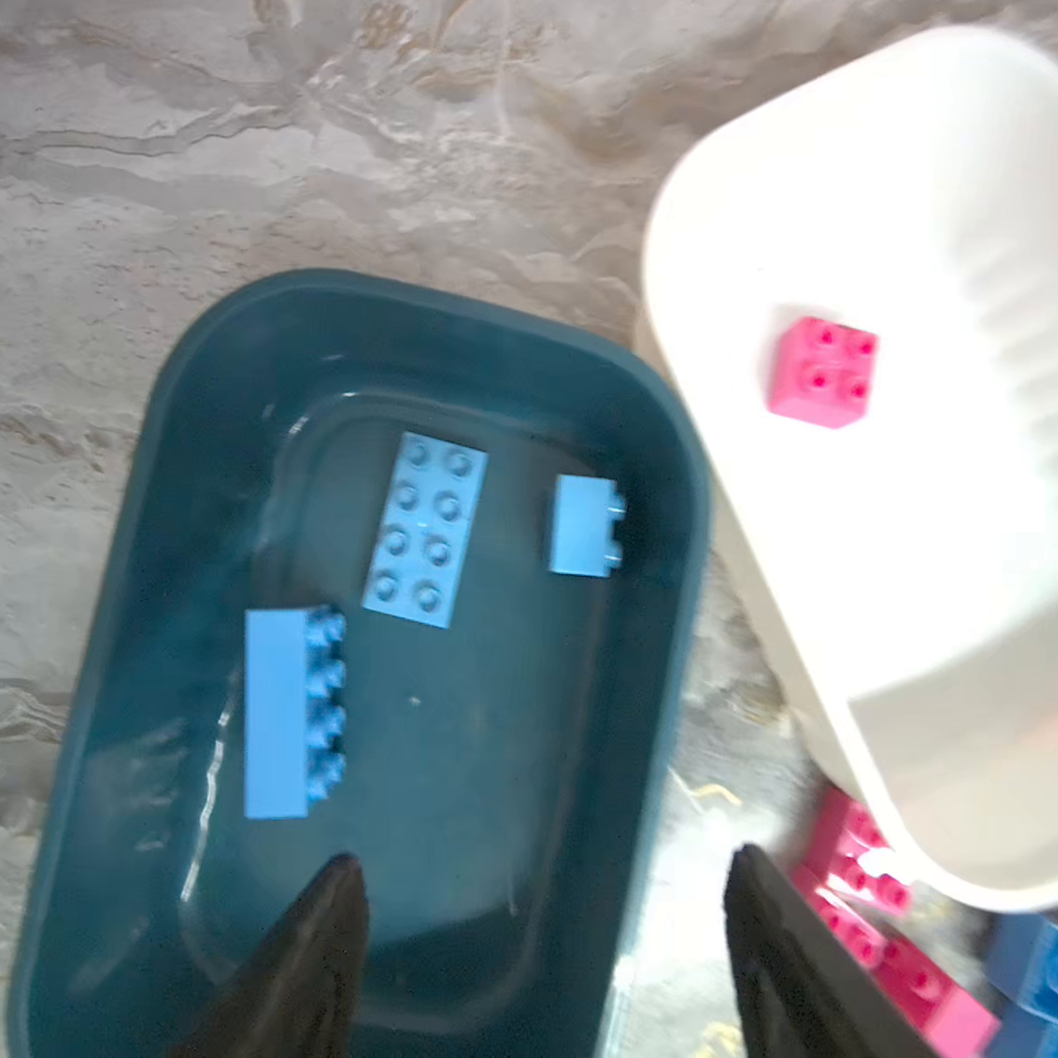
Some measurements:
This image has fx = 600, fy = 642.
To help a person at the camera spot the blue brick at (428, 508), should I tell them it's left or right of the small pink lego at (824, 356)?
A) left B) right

A

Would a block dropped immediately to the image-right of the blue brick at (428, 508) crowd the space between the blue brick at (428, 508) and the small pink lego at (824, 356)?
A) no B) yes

B

